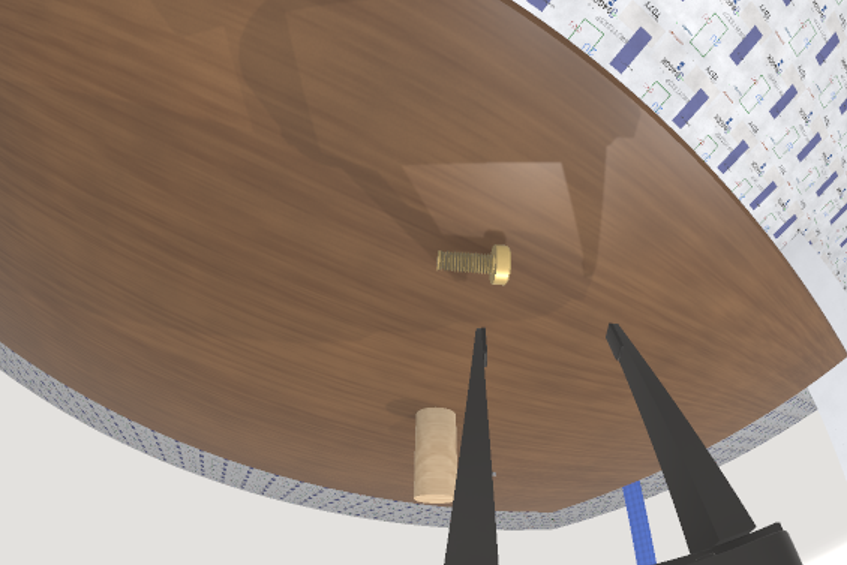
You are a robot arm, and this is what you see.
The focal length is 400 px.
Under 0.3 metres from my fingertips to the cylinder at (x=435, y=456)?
Yes.
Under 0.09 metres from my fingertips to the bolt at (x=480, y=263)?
Yes.
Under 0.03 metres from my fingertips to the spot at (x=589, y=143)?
No.
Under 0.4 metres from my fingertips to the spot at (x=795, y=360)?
Yes.
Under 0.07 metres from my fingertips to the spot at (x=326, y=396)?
No.
